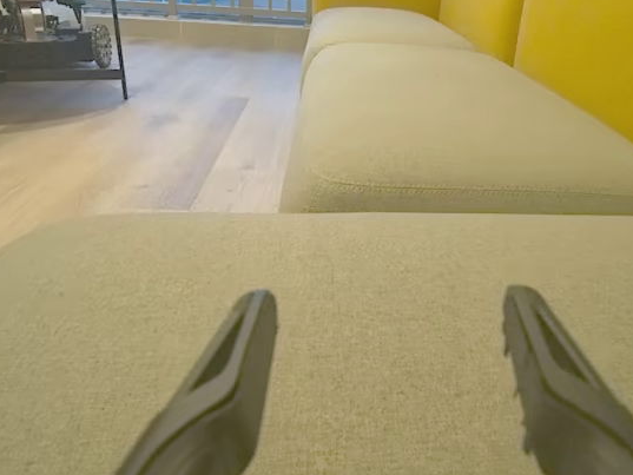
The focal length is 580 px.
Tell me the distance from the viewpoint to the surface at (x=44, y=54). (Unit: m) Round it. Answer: 2.74 meters.
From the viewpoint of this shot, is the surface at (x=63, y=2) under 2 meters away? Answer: Nope.
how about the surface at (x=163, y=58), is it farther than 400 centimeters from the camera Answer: Nope.
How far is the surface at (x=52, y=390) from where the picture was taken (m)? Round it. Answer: 0.31 meters.
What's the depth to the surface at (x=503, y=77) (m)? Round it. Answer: 1.26 meters.
